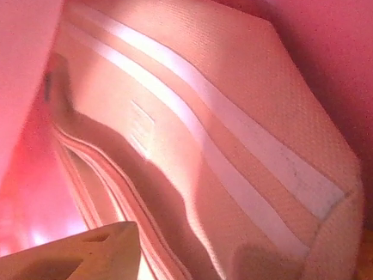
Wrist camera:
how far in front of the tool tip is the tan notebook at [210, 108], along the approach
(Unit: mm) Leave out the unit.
8

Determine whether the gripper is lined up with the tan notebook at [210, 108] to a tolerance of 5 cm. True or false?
true

